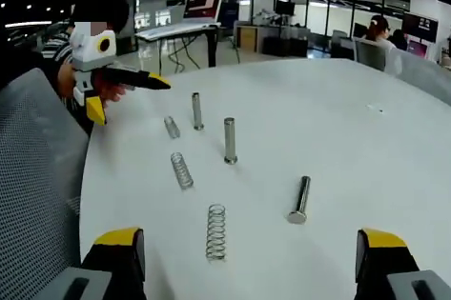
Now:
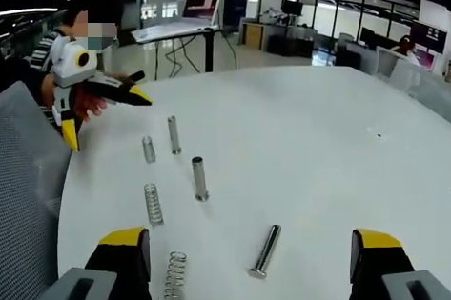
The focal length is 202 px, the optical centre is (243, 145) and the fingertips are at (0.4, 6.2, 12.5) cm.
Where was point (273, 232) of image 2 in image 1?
[304, 182]
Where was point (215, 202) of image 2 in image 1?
[242, 164]
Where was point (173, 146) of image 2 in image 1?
[195, 123]
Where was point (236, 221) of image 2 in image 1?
[266, 177]
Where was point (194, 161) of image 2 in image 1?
[227, 120]
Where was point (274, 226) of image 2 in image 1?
[304, 177]
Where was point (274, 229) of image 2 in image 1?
[304, 179]
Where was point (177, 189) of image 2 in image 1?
[204, 156]
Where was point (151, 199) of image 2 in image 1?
[178, 167]
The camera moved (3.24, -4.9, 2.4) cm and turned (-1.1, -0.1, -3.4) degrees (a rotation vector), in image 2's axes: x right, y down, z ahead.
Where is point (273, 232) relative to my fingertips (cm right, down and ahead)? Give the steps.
Same point in image 1: (304, 182)
Lens distortion: too large to triangulate
Estimated depth ~ 19.2 cm
Right of the camera ~ 3.1 cm
Down from the camera ~ 8.9 cm
From the fingertips = (right, down, depth) - fingertips = (3.1, 8.9, 19.2) - (0.4, 6.2, 12.5) = (2.7, 2.7, 6.7) cm
Between the fingers? no
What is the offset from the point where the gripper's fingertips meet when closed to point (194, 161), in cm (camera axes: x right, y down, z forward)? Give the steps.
Same point in image 1: (227, 120)
Lens distortion: small
Corrected for the turn = (227, 120) rotated by (1.1, 0.1, 3.4) degrees = (229, 115)
Shift in y = 115 - 161 = -46 px
Pixels from centre = 115 - 145 = -30 px
Depth = (focal length * move down - pixels from centre * move ahead) / shift = (202 * (-4.9) - (-30) * 2.4) / (-46) = (-989.8 - (-72)) / (-46) = -917.8 / (-46) = 20.0 cm
Right of the camera = (x - centre x) * depth / focal length = (194 - 243) * 20.0 / 202 = -4.9 cm
Down from the camera = (y - centre y) * depth / focal length = (161 - 145) * 20.0 / 202 = 1.6 cm
From the fingertips = (right, down, depth) - fingertips = (-4.9, 1.6, 20.0) - (0.4, 6.2, 12.5) = (-5.3, -4.6, 7.5) cm
Between the fingers? no
